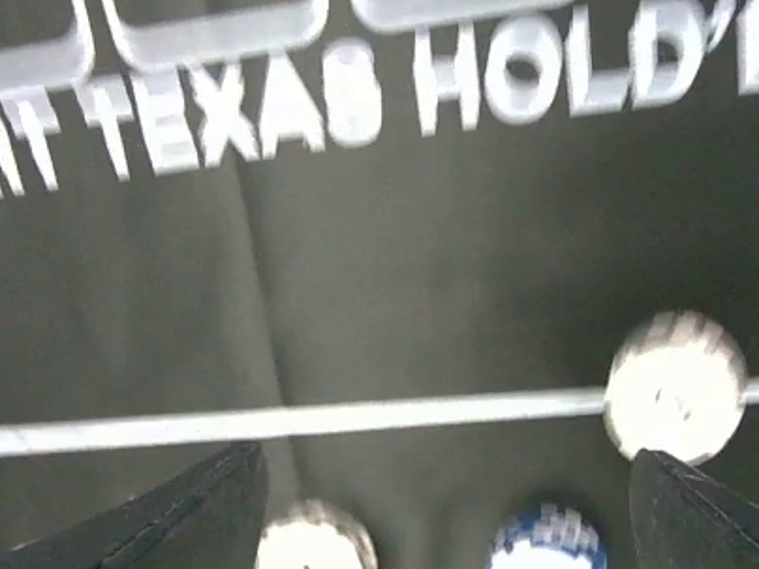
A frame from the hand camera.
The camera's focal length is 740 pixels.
need to line the fingers up with the white chip @ (679, 370), which way, left or right? Answer: Right
The white chip @ (679, 370): how far in front of the fingers, along the direction the hand points? Write numbers in words. Answer: Six centimetres
